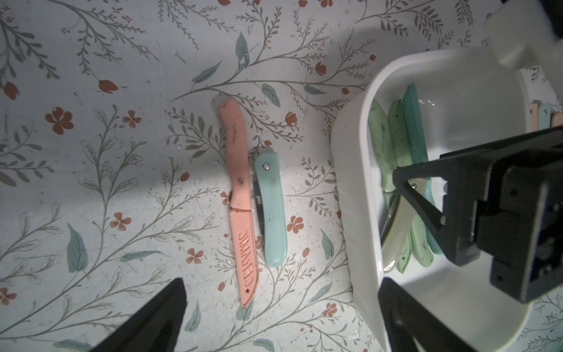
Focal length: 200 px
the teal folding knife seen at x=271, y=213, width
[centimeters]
That'd be about 2.0 centimeters.
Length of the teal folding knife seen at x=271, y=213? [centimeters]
close to 9.8 centimeters
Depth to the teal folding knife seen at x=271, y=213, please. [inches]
I'd say 6.8 inches.
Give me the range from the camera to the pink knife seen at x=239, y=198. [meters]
The depth is 0.167 meters.
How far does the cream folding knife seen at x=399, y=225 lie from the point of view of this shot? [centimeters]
The depth is 20.6 centimeters.
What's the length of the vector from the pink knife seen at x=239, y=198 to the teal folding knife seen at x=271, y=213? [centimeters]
Roughly 3.0 centimeters.
